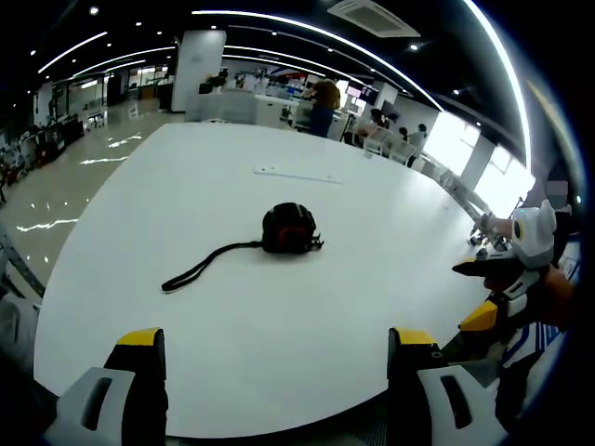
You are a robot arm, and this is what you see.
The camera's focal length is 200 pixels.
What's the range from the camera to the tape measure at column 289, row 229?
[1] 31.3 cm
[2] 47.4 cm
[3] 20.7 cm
1
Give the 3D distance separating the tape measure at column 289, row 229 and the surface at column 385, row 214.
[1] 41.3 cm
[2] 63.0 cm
1
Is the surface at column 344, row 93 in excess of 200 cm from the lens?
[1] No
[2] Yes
2
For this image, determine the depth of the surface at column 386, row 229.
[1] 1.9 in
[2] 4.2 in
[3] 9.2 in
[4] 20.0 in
4
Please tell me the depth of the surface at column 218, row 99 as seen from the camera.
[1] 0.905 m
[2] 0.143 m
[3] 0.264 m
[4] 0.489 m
1
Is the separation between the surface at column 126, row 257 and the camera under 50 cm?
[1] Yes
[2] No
1
